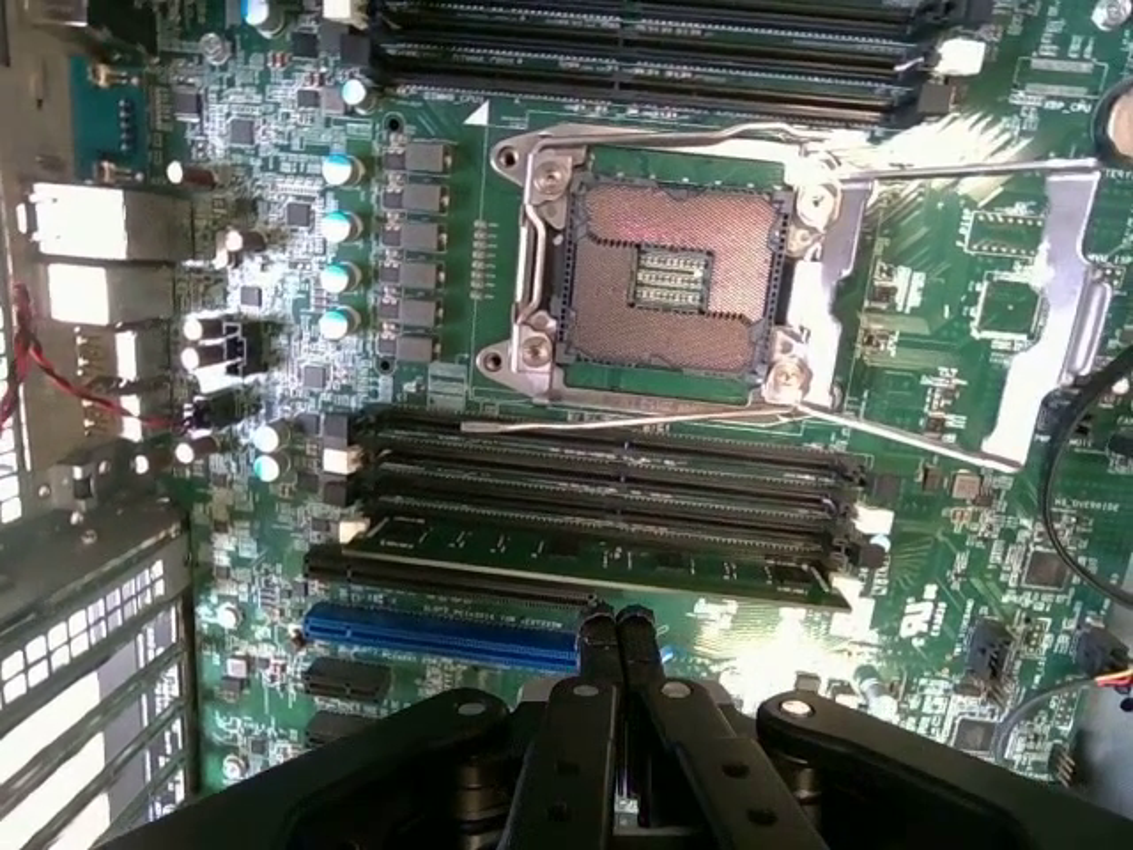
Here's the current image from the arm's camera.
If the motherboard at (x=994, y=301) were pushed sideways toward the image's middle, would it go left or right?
left
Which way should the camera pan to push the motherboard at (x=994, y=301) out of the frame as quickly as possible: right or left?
left
